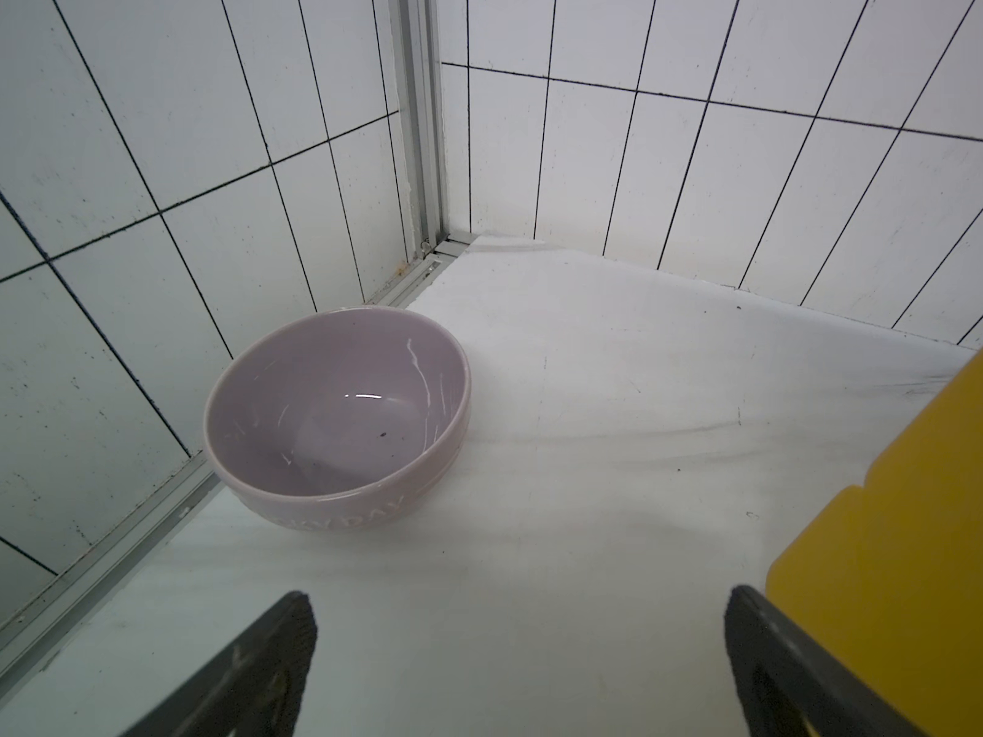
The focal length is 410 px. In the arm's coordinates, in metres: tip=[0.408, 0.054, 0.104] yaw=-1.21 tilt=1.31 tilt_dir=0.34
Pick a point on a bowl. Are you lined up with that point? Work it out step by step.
Bowl: at (335, 425)
Going straight down, the gripper lands at: (492, 706)
Error right in the picture ≈ -0.091 m
Error up in the picture ≈ 0.115 m
Picture right, in the arm's axes = (cos(yaw), sin(yaw)) = (cos(-1.21), sin(-1.21)) = (0.353, -0.936)
Picture up, in the arm's axes = (-sin(yaw), cos(yaw)) = (0.936, 0.353)
Move = error right × picture right + error up × picture up = -0.091 × (0.353, -0.936) + 0.115 × (0.936, 0.353) = (0.076, 0.126) m
New position = tip + move = (0.408, 0.054) + (0.076, 0.126) = (0.484, 0.180) m
Distance to move = √(0.076² + 0.126²) = 0.147 m
Lined up (within 0.02 m)? 0.147 ≥ 0.02, so no
